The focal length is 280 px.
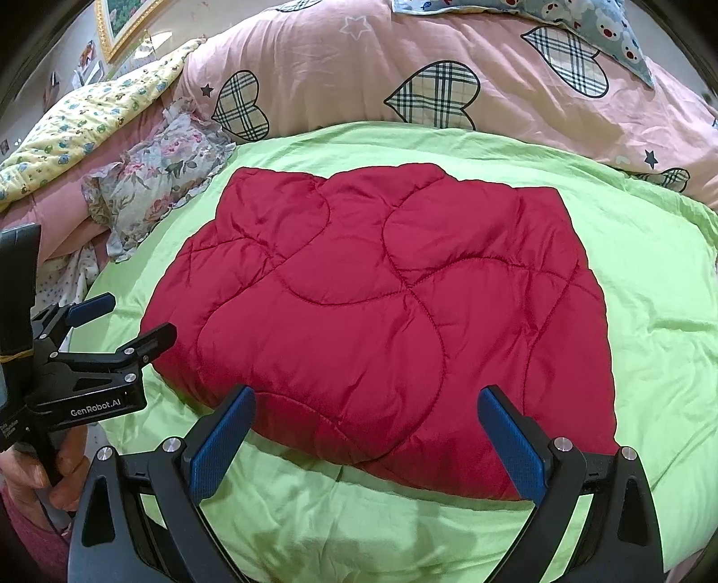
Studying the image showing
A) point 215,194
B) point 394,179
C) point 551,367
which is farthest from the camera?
point 215,194

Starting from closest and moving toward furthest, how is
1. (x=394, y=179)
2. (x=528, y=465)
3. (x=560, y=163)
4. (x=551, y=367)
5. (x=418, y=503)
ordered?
1. (x=528, y=465)
2. (x=551, y=367)
3. (x=418, y=503)
4. (x=394, y=179)
5. (x=560, y=163)

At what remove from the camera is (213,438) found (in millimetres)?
73

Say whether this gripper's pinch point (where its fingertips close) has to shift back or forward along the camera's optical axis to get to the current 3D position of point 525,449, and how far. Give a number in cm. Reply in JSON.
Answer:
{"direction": "back", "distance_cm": 6.1}

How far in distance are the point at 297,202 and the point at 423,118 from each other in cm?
37.0

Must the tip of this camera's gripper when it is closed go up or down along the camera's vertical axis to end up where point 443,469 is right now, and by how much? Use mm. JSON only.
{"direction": "down", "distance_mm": 68}

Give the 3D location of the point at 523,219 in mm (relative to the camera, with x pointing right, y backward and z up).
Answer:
(166, -240, 90)

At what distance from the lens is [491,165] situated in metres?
0.429

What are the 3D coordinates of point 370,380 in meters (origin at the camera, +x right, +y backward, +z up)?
(0.004, -0.171, -0.047)

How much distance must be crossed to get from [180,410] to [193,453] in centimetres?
31.0

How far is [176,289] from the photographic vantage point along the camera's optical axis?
0.252 m

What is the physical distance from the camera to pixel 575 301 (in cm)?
17.0

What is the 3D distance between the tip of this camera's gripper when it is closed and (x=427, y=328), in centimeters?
7.5

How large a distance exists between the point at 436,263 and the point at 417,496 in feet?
0.668

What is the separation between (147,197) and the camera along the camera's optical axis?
46.0 cm

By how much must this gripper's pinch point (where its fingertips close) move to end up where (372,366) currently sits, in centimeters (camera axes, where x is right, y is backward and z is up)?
(0.5, -4.7, -0.3)

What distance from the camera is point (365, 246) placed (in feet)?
0.819

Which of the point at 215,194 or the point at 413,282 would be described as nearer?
the point at 413,282

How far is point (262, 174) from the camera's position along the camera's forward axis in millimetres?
348

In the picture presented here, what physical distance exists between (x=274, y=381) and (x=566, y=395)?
199mm

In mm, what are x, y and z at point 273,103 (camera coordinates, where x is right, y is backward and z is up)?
(-204, -478, 460)

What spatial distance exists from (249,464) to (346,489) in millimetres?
107

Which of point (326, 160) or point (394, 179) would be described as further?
point (326, 160)

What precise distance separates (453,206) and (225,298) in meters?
0.242

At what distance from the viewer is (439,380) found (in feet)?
0.538

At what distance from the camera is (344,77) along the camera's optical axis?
16.21 inches

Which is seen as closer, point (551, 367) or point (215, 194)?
point (551, 367)
